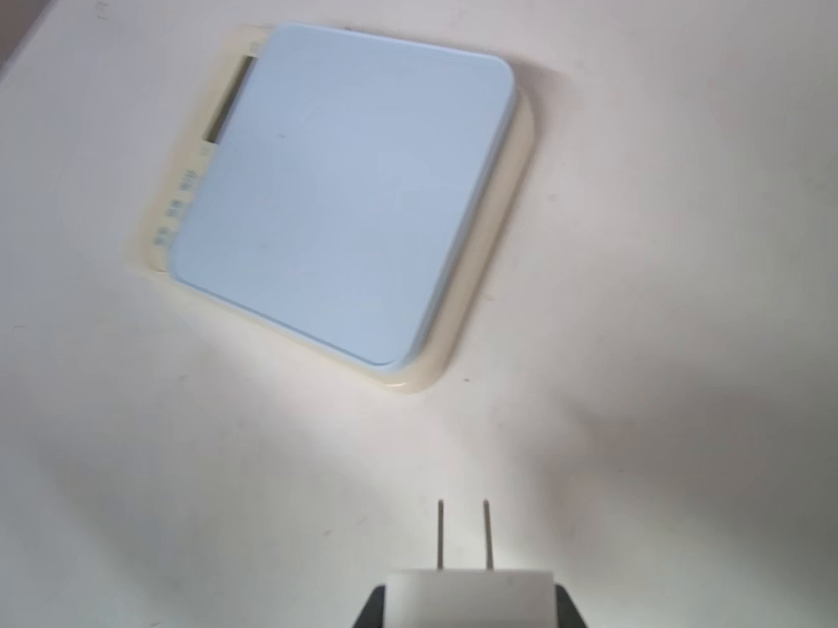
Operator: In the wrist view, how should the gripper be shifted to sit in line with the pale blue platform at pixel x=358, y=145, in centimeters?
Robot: Slide 4.7 centimeters to the left and 8.5 centimeters up.
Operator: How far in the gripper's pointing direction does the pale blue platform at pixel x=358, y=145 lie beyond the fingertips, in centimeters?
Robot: About 13.9 centimeters, forward only.
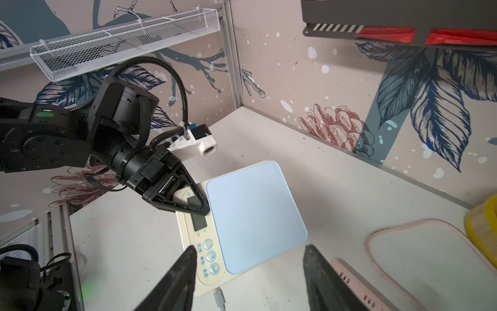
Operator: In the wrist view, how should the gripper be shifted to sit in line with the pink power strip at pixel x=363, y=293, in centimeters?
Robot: Slide 19.2 centimeters to the right and 24.2 centimeters down.
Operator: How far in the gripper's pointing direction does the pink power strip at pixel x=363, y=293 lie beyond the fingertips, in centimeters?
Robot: About 10.5 centimeters, forward only.
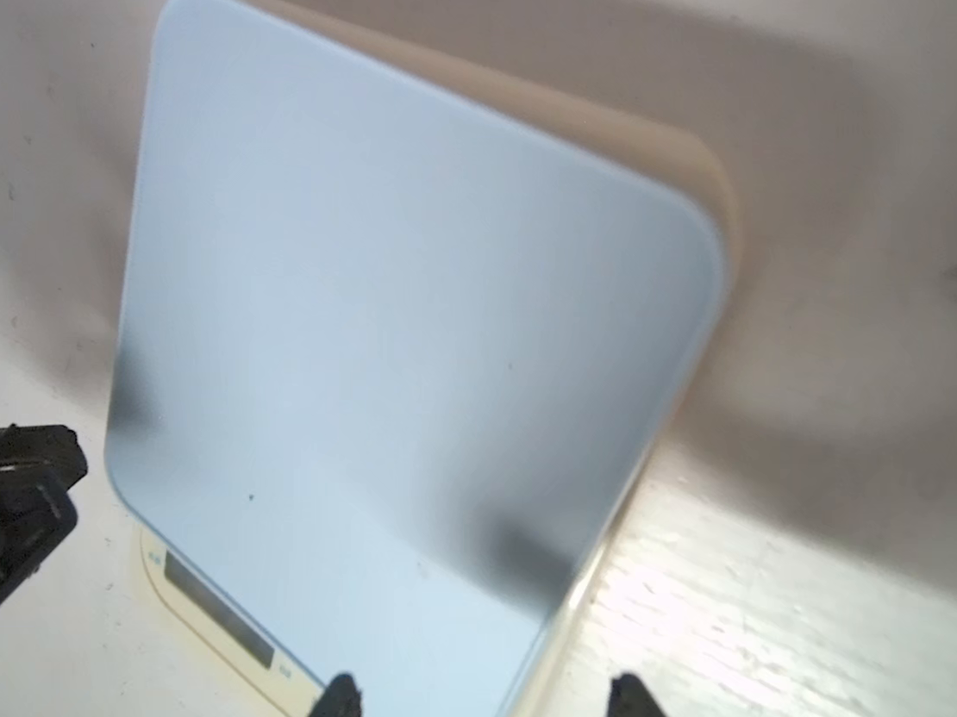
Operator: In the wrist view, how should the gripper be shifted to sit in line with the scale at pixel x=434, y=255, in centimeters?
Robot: Slide 0.9 centimeters to the left and 5.9 centimeters up.
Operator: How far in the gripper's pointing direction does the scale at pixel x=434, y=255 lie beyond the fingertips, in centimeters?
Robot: About 3.8 centimeters, forward only.
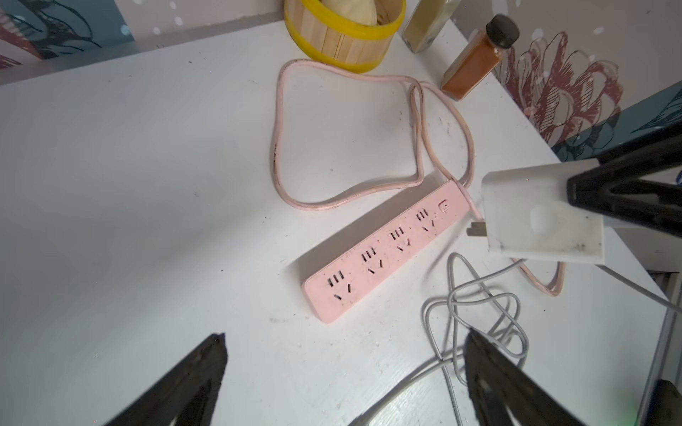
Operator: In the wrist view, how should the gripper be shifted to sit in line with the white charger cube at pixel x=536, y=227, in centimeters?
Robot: Slide 12.0 centimeters to the right and 1.3 centimeters up.
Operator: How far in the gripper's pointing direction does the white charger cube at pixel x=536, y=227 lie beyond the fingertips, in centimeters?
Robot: About 6.3 centimeters, forward only.
